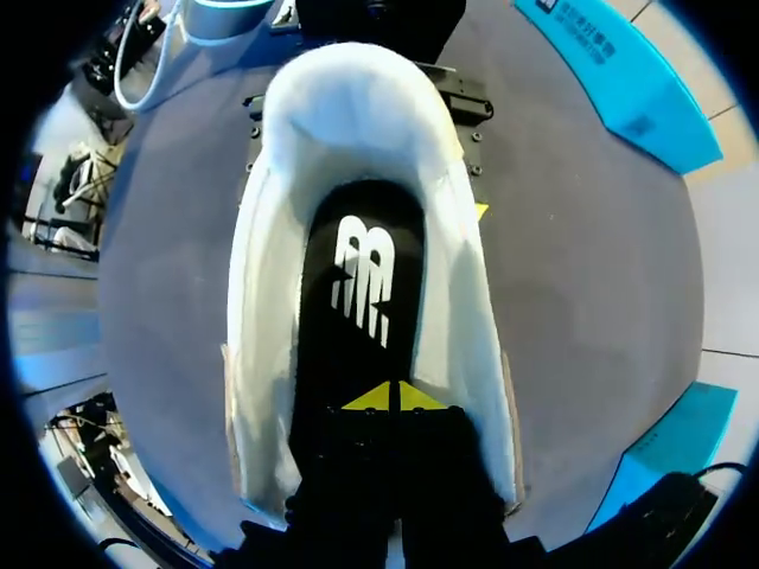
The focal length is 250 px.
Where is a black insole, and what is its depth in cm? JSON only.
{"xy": [364, 249], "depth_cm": 11.3}
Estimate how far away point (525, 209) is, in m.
0.160
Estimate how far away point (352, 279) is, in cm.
11.3
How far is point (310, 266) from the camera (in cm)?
11.1
